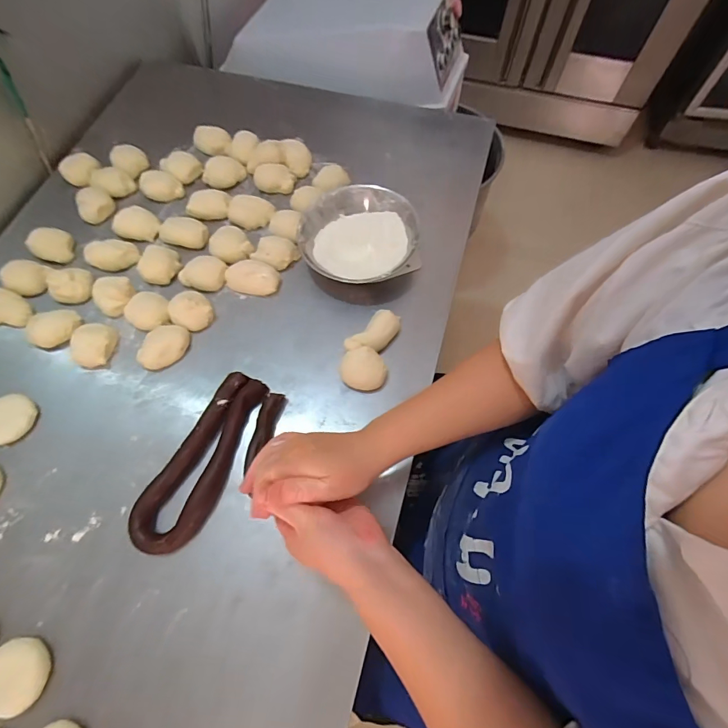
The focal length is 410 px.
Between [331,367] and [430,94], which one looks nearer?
[331,367]

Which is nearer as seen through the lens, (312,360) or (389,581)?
(389,581)

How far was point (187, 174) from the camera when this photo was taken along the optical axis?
754mm

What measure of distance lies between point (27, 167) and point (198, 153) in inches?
11.95

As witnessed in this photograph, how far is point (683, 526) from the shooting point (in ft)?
0.604

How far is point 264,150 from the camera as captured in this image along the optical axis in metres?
0.738

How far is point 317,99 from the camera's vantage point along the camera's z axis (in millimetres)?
823

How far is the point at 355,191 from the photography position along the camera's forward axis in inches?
26.70

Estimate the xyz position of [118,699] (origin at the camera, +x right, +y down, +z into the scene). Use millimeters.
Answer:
(-269, 368, 440)

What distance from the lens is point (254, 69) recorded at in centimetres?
97.8

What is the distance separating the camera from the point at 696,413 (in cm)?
18.2

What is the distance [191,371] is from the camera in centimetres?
60.2

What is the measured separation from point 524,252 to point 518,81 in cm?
73.4

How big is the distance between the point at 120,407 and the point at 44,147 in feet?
1.811

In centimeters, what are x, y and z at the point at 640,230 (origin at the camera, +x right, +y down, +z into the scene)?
(19.6, -9.5, 29.0)

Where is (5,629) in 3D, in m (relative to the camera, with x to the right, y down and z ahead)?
(-0.414, 0.307, 0.464)

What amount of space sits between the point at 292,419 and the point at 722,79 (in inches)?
80.63

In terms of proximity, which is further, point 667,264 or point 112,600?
point 112,600

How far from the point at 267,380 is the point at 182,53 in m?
1.019

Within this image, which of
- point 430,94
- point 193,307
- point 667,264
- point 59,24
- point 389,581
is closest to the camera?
point 667,264

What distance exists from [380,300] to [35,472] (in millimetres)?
538

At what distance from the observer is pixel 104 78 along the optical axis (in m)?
0.847

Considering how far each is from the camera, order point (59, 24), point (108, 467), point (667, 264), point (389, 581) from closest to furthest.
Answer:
point (667, 264) → point (389, 581) → point (108, 467) → point (59, 24)
